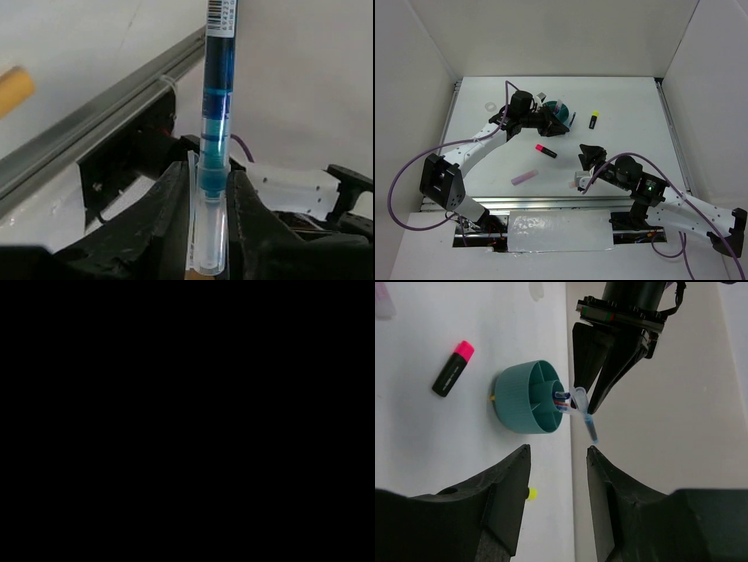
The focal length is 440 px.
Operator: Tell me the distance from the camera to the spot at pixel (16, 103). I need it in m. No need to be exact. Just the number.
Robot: 0.37
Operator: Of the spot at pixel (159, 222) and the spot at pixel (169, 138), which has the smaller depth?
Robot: spot at pixel (159, 222)
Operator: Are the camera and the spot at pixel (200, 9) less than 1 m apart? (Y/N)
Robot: Y
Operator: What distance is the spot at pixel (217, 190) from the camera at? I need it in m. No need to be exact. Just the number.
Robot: 0.15
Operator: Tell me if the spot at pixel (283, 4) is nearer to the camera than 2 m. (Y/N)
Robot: Y
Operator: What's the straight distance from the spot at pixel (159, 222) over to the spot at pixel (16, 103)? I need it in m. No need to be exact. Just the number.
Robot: 0.31
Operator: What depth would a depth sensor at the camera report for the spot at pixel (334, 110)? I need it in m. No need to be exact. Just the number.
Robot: 0.74
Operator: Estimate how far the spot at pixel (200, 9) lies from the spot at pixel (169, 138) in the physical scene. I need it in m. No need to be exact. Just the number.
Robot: 0.21
